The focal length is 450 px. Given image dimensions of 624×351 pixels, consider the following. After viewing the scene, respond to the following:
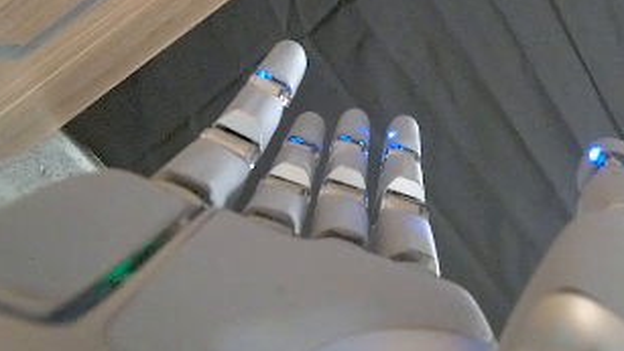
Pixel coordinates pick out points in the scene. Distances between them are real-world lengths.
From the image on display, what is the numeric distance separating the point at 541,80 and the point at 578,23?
0.375 feet

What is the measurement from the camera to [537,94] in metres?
0.750

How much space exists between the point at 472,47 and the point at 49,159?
0.670m

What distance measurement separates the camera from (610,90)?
2.408 feet

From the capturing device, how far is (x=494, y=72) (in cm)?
74.2

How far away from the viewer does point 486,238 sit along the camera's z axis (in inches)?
33.68

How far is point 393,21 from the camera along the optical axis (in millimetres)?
725

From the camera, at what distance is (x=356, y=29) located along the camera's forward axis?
0.735 meters

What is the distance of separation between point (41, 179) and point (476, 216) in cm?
69.2

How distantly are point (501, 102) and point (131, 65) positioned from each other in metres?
0.577

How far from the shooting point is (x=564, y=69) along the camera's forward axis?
73.0 centimetres

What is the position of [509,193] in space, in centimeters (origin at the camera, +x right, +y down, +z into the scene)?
(38.4, 3.5, 82.0)

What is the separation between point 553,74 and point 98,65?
69.0 cm

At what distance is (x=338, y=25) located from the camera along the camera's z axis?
0.735 metres

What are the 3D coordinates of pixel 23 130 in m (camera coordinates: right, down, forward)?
(-0.325, -0.054, 0.632)

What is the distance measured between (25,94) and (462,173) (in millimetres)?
630

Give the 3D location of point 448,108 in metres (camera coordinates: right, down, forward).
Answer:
(0.246, -0.111, 0.773)

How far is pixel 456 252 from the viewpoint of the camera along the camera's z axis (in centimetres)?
87.2
